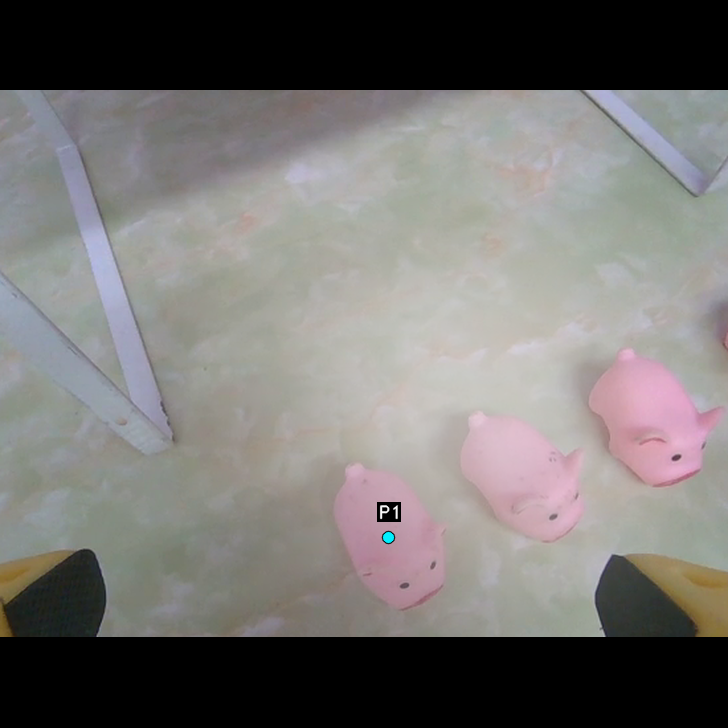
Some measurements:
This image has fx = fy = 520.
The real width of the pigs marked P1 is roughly 3.0 centimetres.
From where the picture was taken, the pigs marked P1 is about 16.6 centimetres away.
